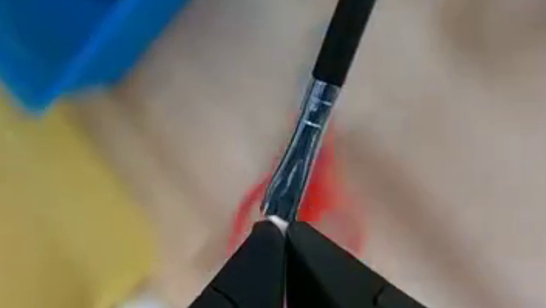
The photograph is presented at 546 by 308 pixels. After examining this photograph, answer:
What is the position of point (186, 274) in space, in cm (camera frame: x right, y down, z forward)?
(-4.2, 5.9, 24.1)

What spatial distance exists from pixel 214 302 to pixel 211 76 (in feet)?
0.581

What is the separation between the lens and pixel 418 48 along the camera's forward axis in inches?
8.47

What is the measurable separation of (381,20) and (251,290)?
0.561 feet

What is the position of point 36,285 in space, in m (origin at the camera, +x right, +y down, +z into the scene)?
(-0.127, 0.071, 0.260)

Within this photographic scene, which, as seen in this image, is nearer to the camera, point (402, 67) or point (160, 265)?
point (402, 67)

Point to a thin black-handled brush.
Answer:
[348, 19]

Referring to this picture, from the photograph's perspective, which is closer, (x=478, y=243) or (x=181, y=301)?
(x=478, y=243)

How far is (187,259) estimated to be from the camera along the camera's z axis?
0.789 ft

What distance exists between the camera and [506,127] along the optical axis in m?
0.208

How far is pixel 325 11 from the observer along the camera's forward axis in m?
0.223

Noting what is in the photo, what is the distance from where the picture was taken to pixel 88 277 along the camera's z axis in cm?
25.2

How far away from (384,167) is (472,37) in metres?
0.064

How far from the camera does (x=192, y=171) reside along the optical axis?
0.239 metres

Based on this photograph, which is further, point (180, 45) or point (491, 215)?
point (180, 45)

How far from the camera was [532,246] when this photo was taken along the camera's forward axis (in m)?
0.207

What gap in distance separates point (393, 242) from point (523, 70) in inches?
3.43

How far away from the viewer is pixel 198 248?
239 millimetres
